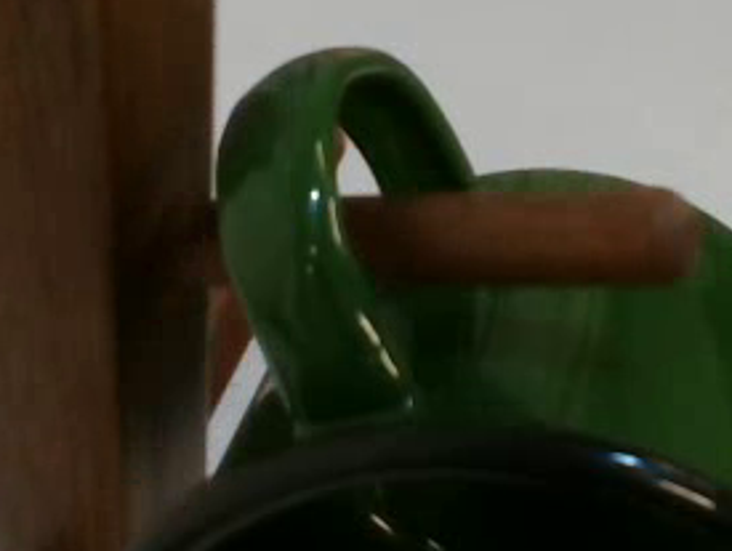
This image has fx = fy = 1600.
pixel column 6, row 6 camera depth: 0.153 meters
camera-to-pixel column 499, row 73 distance: 0.629 meters
extra camera distance pixel column 397, row 11 compared to pixel column 294, row 307: 0.502 meters
pixel column 203, row 270 depth: 0.197 meters
pixel column 547, row 320 camera depth: 0.163 meters
camera range to pixel column 291, row 142: 0.155 meters
